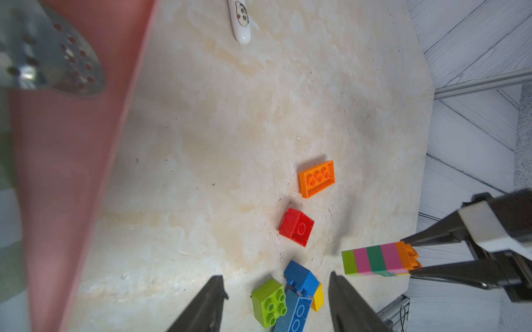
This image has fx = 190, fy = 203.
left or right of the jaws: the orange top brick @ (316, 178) Right.
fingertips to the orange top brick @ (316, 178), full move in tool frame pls Right 5.8cm, down 2.4cm, forward 15.3cm.
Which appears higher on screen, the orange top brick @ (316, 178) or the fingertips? The orange top brick @ (316, 178).
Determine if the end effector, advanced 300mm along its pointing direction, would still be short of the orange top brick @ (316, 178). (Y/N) N.
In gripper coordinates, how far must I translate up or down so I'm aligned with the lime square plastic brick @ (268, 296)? Down 10.6cm.
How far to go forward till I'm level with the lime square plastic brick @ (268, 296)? Around 5.8cm.
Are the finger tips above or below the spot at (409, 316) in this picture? Above.
